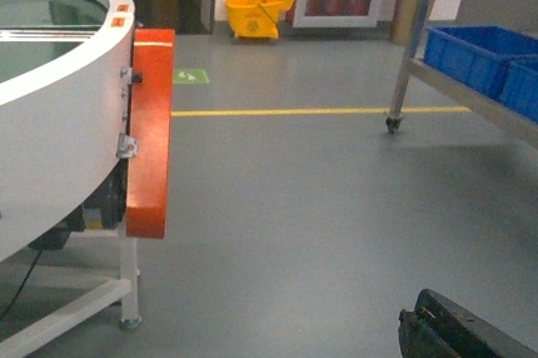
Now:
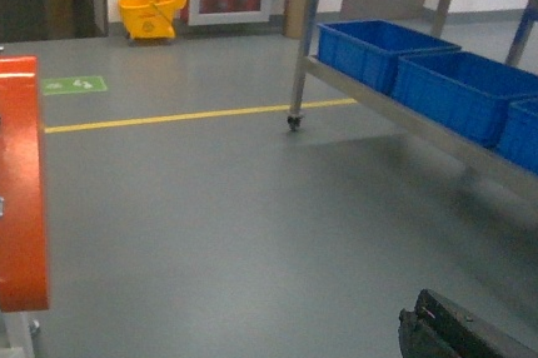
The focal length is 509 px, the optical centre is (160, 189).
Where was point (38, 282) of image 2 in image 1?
[158, 214]
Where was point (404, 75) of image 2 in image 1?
[514, 79]
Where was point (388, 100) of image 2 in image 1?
[494, 104]
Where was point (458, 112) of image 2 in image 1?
out of view
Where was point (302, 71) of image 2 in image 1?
[405, 74]
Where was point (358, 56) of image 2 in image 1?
[466, 60]
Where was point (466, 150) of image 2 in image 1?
out of view
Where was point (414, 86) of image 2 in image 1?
[523, 91]
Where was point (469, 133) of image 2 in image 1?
out of view
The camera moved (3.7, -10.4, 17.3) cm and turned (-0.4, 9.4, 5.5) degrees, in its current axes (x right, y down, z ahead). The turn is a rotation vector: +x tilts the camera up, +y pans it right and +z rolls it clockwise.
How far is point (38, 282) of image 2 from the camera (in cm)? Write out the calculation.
In image 1: (158, 214)
Lens distortion: small
Corrected for the turn = (158, 214) rotated by (0.4, -9.4, -5.5) degrees = (76, 215)
Parallax in y = 215 - 282 = -67 px
Pixels from centre = 215 - 189 = 26 px
Depth = (focal length × move down - pixels from centre × move ahead) / parallax = (509 × (-10.4) - 26 × 17.3) / (-67) = (-5293.6 - 449.8) / (-67) = -5743.4 / (-67) = 85.7 cm
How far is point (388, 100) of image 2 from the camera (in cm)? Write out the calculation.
In image 1: (494, 104)
Lens distortion: small
Corrected for the turn = (494, 104) rotated by (0.4, -9.4, -5.5) degrees = (377, 82)
Parallax in y = 82 - 100 = -18 px
Pixels from centre = 82 - 189 = -107 px
Depth = (focal length × move down - pixels from centre × move ahead) / parallax = (509 × (-10.4) - (-107) × 17.3) / (-18) = (-5293.6 - (-1851.1)) / (-18) = -3442.5 / (-18) = 191.2 cm
